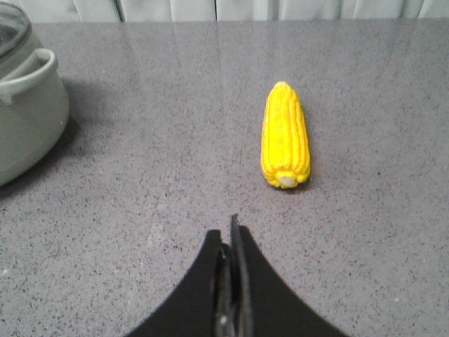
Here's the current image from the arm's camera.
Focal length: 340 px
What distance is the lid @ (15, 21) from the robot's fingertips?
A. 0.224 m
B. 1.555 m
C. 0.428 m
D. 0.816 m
C

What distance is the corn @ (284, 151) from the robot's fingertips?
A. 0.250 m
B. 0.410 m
A

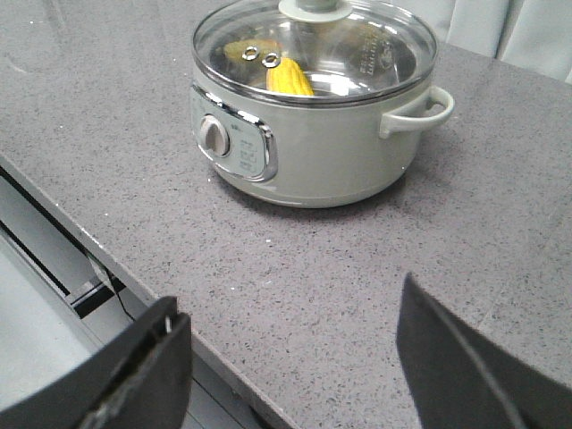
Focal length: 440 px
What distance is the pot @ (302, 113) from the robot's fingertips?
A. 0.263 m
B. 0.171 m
A

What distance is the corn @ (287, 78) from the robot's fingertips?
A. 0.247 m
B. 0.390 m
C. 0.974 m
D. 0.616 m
B

